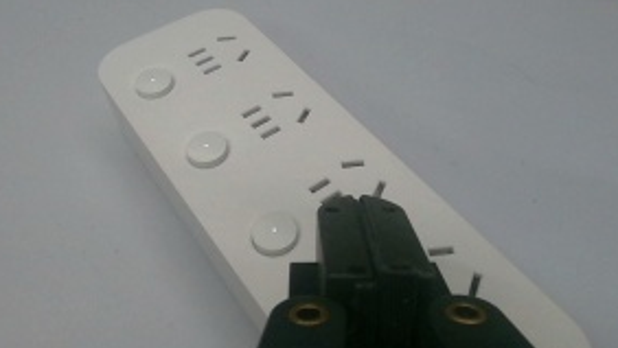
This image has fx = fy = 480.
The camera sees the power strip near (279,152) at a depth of 0.169 m.
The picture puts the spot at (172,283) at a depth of 0.172 m.
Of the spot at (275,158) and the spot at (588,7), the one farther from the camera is the spot at (588,7).
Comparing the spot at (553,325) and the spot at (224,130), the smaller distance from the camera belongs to the spot at (553,325).
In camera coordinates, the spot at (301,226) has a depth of 0.152 m.
